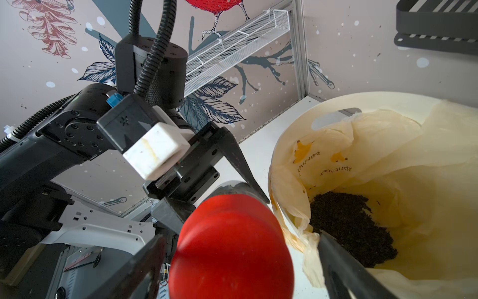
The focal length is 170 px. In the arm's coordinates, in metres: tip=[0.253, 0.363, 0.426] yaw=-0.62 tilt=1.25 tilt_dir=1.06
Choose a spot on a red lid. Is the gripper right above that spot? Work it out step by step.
Red lid: pixel (231, 260)
Going straight down, the gripper lands at: (241, 243)
Gap right in the picture ≈ 0.000 m
Gap up in the picture ≈ -0.011 m
Picture right, in the arm's axes = (cos(yaw), sin(yaw)) = (cos(-0.62), sin(-0.62)) = (0.814, -0.581)
Picture up, in the arm's axes = (-sin(yaw), cos(yaw)) = (0.581, 0.814)
Move = gap right × picture right + gap up × picture up = 0.000 × (0.814, -0.581) + (-0.011) × (0.581, 0.814) = (-0.006, -0.009) m
Target = tip + move = (0.253, 0.363) + (-0.006, -0.009) = (0.247, 0.354) m
Length of the move = √((-0.006)² + (-0.009)²) = 0.011 m
Lined up (within 0.02 m)? 0.011 < 0.02, so yes
